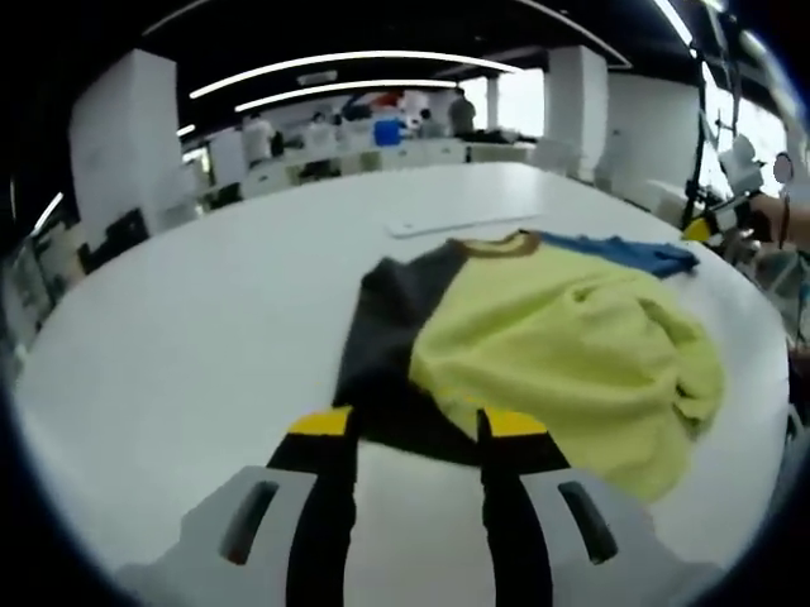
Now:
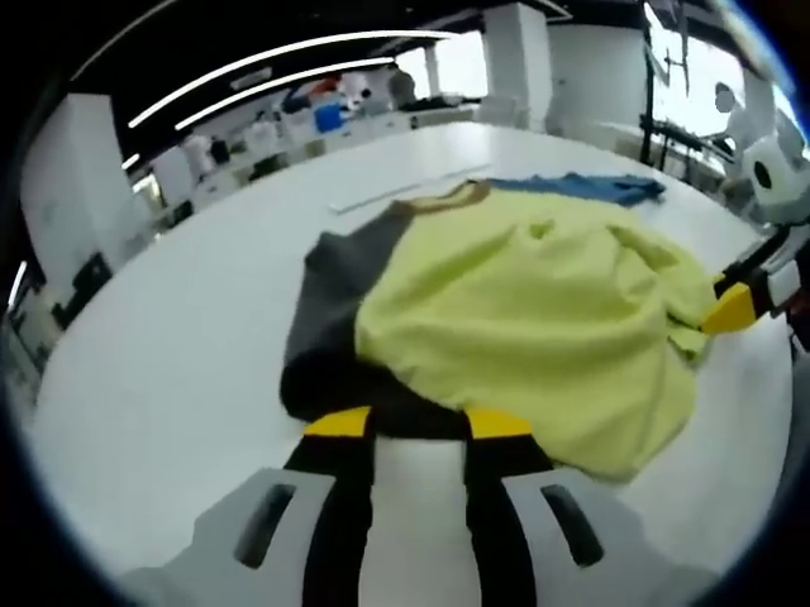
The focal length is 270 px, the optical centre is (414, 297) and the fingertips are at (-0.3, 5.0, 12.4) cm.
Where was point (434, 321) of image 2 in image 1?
[479, 364]
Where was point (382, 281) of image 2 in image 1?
[435, 317]
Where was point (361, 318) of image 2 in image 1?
[416, 349]
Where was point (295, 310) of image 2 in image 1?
[349, 328]
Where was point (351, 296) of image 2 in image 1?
[406, 325]
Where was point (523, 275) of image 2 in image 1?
[561, 334]
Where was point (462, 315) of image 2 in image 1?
[504, 362]
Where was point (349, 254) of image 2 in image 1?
[407, 284]
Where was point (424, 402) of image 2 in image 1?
[458, 432]
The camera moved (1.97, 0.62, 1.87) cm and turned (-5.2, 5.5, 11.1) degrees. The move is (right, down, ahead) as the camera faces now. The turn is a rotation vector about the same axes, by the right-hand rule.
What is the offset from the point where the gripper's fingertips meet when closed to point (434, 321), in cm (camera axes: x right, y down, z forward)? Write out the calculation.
Match in image 1: (479, 364)
Lens distortion: too large to triangulate
Depth by eye ≈ 13.6 cm
Right of the camera = (x - centre x) × depth / focal length = (434 - 414) × 13.6 / 270 = 1.0 cm
Down from the camera = (y - centre y) × depth / focal length = (321 - 297) × 13.6 / 270 = 1.2 cm
Offset = (right, down, depth) - fingertips = (1.0, 1.2, 13.6) - (-0.3, 5.0, 12.4) = (1.3, -3.8, 1.2) cm
Would the fingertips close on that exact spot? no
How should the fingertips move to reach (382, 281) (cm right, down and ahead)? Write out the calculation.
Match in image 1: (435, 317)
Lens distortion: small
Without the rotation = (435, 317) rotated by (5.2, -5.5, -11.1) degrees = (410, 291)
Parallax in x = 410 - 382 = 28 px
Pixels from centre = 410 - 414 = -4 px
Depth = (focal length × move right - pixels from centre × move ahead) / parallax = (270 × 1.97 - (-4) × 1.87) / 28 = (531.9 - (-7.48)) / 28 = 539.38 / 28 = 19.3 cm
Right of the camera = (x - centre x) × depth / focal length = (382 - 414) × 19.3 / 270 = -2.3 cm
Down from the camera = (y - centre y) × depth / focal length = (281 - 297) × 19.3 / 270 = -1.1 cm
Offset = (right, down, depth) - fingertips = (-2.3, -1.1, 19.3) - (-0.3, 5.0, 12.4) = (-2.0, -6.1, 6.9) cm
Would the fingertips close on that exact spot? no
